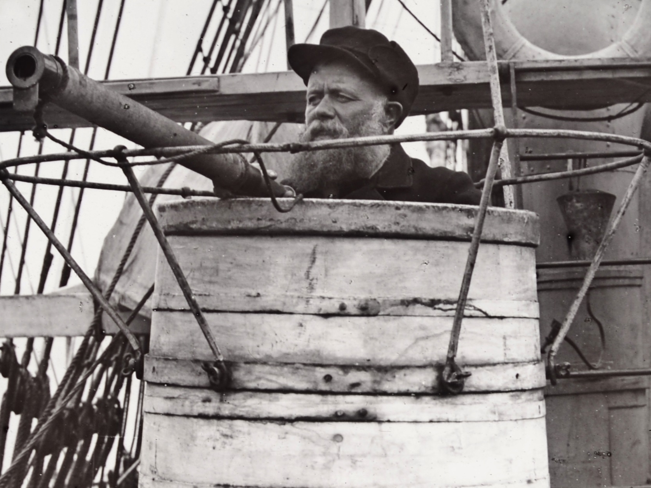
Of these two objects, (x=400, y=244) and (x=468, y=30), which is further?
(x=468, y=30)

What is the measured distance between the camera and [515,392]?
199cm

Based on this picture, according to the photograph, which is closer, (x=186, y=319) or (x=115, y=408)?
(x=186, y=319)

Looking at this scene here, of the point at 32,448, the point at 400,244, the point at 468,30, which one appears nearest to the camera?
the point at 400,244

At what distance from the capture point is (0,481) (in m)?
2.96

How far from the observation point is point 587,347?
416 centimetres

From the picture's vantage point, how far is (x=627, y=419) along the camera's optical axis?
422 cm

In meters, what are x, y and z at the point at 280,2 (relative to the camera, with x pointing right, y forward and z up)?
(-0.41, 6.83, 2.20)

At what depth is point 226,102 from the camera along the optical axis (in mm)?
3608

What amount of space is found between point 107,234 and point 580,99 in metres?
2.69

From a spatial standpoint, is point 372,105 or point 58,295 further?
point 58,295

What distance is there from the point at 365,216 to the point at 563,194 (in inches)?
107

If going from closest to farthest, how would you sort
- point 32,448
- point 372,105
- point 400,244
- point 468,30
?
point 400,244 < point 372,105 < point 32,448 < point 468,30

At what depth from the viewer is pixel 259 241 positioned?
188 cm

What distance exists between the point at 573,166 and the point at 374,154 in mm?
2191

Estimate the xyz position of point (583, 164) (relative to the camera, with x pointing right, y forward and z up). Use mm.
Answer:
(1474, 4311, 453)

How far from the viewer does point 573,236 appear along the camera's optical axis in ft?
13.8

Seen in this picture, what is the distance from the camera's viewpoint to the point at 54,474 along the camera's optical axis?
4636mm

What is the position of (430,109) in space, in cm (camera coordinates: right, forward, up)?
(52, 374, 67)

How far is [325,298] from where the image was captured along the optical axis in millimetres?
1836

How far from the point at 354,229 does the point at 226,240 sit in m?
0.33

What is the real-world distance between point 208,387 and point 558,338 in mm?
1013

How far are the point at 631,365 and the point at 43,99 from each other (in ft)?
12.2
